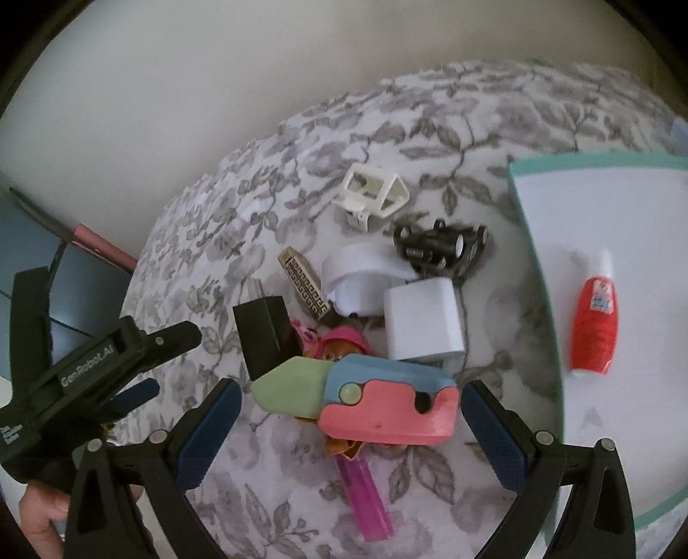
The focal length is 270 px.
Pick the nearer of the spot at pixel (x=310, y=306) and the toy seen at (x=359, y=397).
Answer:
The toy seen at (x=359, y=397).
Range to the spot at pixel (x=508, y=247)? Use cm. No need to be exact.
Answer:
Approximately 15 centimeters.
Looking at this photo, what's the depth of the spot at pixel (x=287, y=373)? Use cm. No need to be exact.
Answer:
Approximately 12 centimeters.
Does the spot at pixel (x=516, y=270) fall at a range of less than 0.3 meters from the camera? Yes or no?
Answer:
Yes.
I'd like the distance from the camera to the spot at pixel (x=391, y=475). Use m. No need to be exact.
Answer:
Approximately 0.13 meters.
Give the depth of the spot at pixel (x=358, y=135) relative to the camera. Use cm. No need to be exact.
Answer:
Approximately 27 centimeters.
